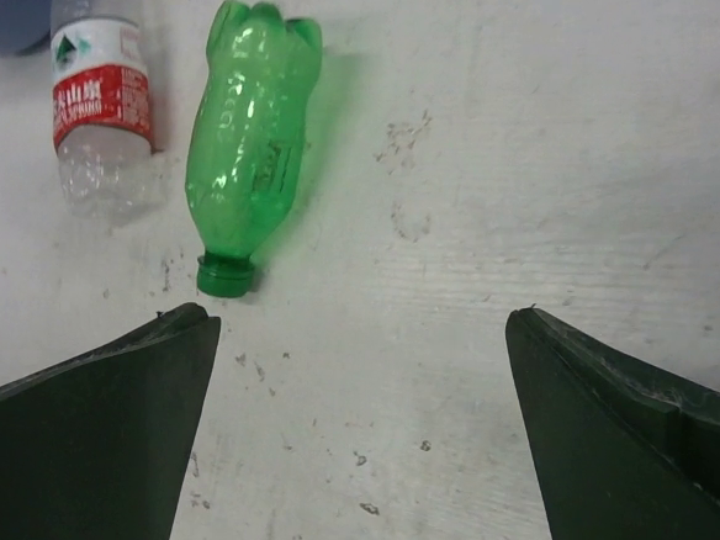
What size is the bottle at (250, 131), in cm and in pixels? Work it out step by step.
Actual size ~ 15.8 cm
Endpoints: (223, 296), (272, 4)
Size in pixels = sqrt((272 - 223)**2 + (296 - 4)**2) = 296 px
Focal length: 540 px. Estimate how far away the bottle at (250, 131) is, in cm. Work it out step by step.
Depth = focal length * actual size / size in pixels = 540 * 15.8 / 296 = 28.8 cm
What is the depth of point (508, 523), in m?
0.237
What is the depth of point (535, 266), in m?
0.249
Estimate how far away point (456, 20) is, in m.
0.288
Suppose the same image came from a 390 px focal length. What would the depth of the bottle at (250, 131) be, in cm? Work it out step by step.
Depth = focal length * actual size / size in pixels = 390 * 15.8 / 296 = 20.8 cm
